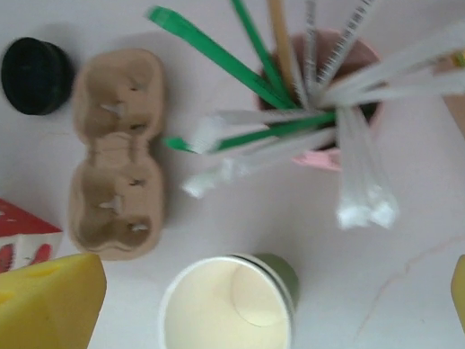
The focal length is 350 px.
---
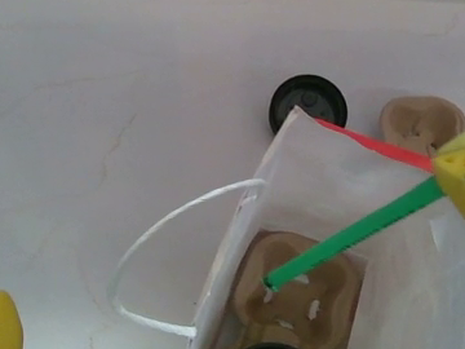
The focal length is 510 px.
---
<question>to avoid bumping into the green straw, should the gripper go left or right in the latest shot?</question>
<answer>Left</answer>
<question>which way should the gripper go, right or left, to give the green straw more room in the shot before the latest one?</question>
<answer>Right</answer>
